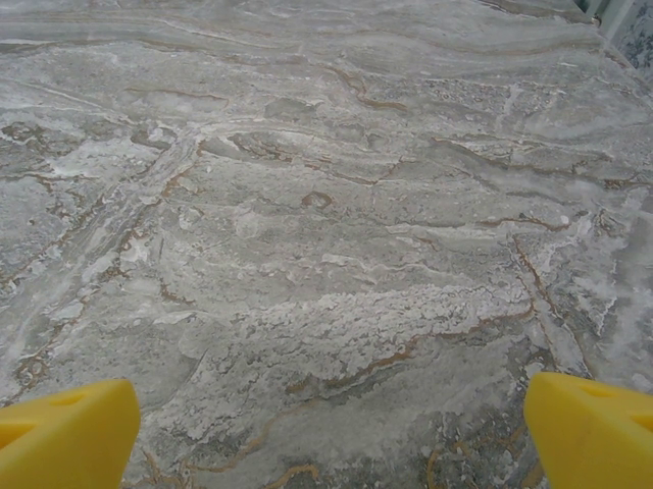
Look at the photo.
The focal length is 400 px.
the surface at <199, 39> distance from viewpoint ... 29.2 centimetres.
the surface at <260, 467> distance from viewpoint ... 13.0 centimetres.
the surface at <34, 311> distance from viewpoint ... 16.1 centimetres.
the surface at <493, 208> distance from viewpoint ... 20.1 centimetres.
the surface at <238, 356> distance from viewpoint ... 15.2 centimetres.
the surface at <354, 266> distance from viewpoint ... 17.8 centimetres.
